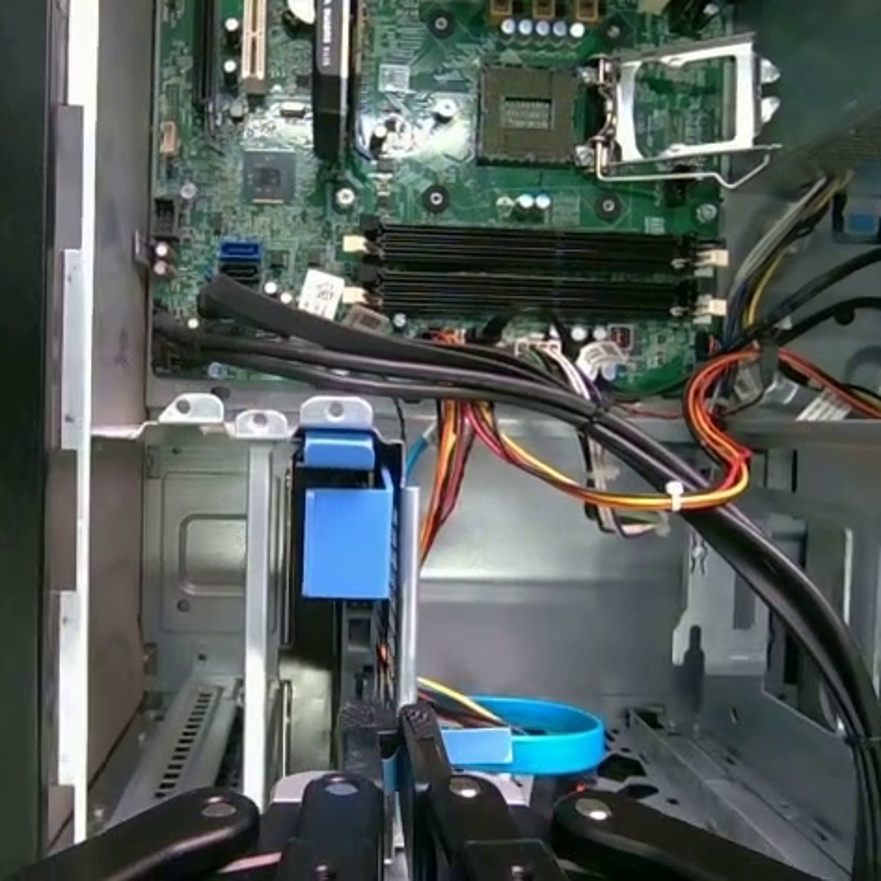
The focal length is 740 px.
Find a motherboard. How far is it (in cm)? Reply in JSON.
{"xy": [371, 153], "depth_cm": 31.2}
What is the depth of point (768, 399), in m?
0.297
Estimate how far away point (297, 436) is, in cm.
17.8
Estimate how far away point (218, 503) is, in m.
0.329
